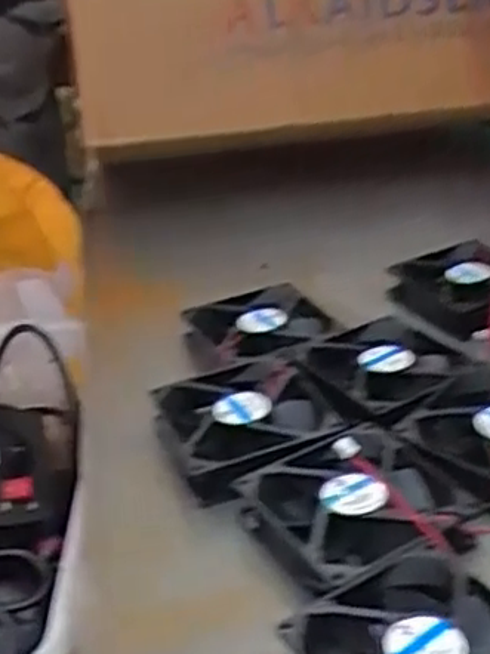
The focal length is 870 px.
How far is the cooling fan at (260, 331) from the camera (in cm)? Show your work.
Opposite edges: (187, 348), (323, 310)
Actual span ≈ 10.2 cm
Apparent span = √((323 − 187)² + (348 − 310)²) = 141 px
Distance = focal length × actual span / apparent span = 870 × 10.2 / 141 = 62.9 cm
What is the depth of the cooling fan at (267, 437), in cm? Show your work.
Opposite edges: (174, 466), (310, 380)
Actual span ≈ 9.7 cm
Apparent span = √((310 − 174)² + (466 − 380)²) = 161 px
Distance = focal length × actual span / apparent span = 870 × 9.7 / 161 = 52.4 cm
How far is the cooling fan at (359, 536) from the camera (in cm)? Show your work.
Opposite edges: (240, 481), (478, 510)
Actual span ≈ 12.4 cm
Apparent span = √((478 − 240)² + (510 − 481)²) = 240 px
Distance = focal length × actual span / apparent span = 870 × 12.4 / 240 = 45.0 cm
